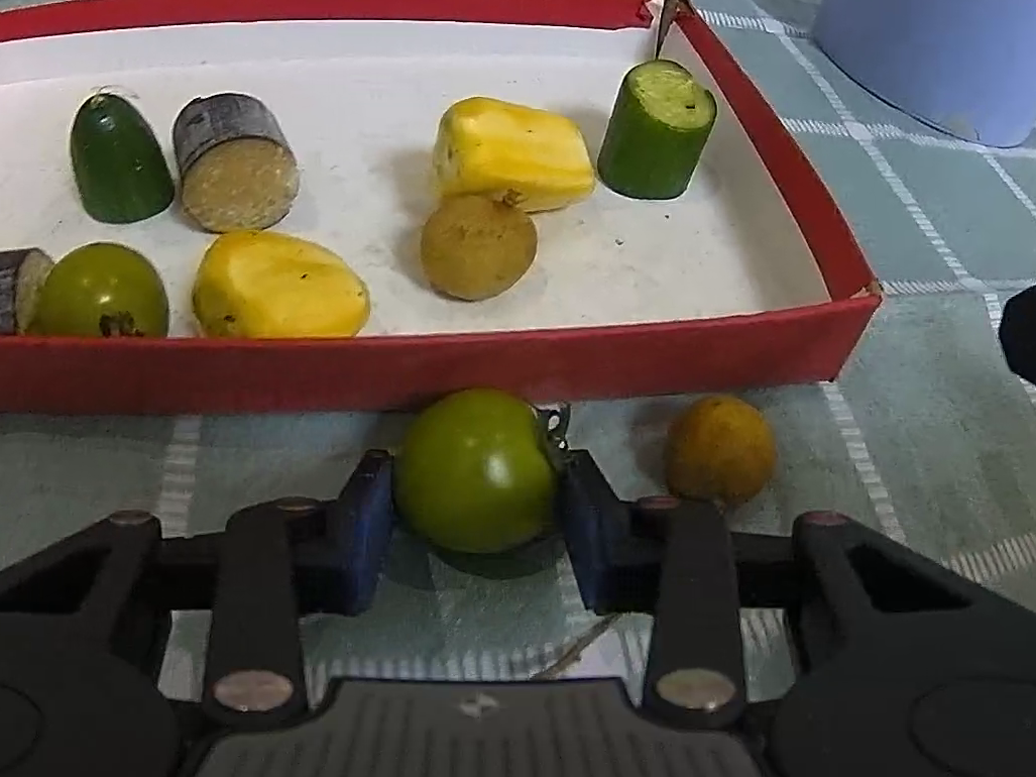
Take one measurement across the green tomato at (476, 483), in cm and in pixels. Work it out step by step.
Actual size ≈ 3.1 cm
Opposite edges: (476, 389), (476, 556)
Size in the image = 556 - 389 = 167 px
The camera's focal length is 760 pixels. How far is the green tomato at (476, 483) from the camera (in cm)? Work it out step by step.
Distance from the camera = focal length * actual size / size in the image = 760 * 3.1 / 167 = 14.1 cm
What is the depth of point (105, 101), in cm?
20.0
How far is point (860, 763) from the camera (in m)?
0.049
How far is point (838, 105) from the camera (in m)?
0.334
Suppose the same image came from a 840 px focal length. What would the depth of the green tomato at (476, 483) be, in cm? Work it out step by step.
Distance from the camera = focal length * actual size / size in the image = 840 * 3.1 / 167 = 15.6 cm
